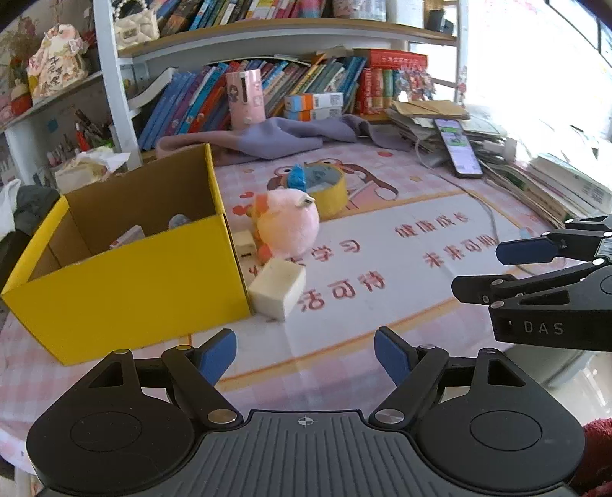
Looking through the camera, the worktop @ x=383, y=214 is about 40 cm away.
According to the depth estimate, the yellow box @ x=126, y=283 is 19 cm from the camera.
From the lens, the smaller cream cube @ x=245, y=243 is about 32 cm away.
